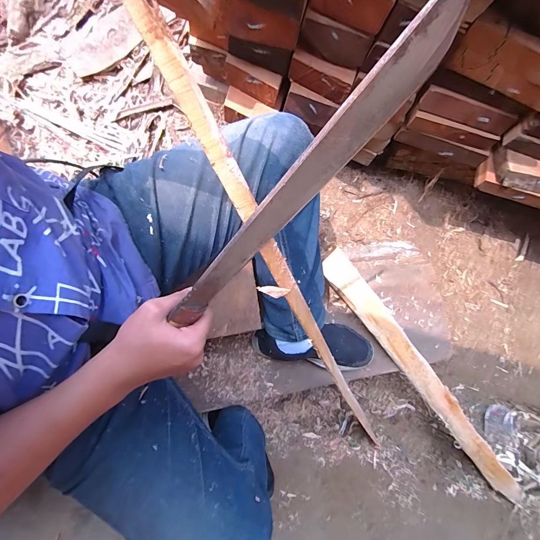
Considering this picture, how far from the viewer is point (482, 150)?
676 millimetres

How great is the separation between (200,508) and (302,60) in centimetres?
72.5

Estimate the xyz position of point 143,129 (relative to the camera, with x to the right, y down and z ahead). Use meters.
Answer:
(-0.354, -0.393, 0.875)

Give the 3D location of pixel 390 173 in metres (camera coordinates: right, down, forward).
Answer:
(0.349, -0.277, 0.900)

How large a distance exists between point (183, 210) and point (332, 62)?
16.31 inches

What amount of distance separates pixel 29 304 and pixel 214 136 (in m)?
0.210

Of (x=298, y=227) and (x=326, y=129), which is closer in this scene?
(x=326, y=129)

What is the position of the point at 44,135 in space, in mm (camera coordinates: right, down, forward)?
(-628, -375, 868)

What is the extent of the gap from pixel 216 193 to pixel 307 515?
2.646 ft

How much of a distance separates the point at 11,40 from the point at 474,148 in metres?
1.237

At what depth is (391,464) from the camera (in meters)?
0.865

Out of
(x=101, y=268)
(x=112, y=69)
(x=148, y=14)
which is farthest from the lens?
(x=112, y=69)

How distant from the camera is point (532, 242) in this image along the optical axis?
93.3cm

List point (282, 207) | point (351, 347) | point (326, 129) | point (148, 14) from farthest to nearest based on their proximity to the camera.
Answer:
1. point (351, 347)
2. point (282, 207)
3. point (326, 129)
4. point (148, 14)

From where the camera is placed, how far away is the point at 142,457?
38.9 centimetres

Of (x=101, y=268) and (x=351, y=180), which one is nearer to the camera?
(x=101, y=268)

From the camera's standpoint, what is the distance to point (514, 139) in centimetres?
61.9

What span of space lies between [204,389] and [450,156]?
30.18 inches

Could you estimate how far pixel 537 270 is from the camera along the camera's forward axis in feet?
3.066

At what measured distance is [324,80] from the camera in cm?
60.3

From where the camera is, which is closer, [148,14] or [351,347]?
[148,14]

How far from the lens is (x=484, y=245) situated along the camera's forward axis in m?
0.925

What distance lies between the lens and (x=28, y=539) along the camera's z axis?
2.291ft
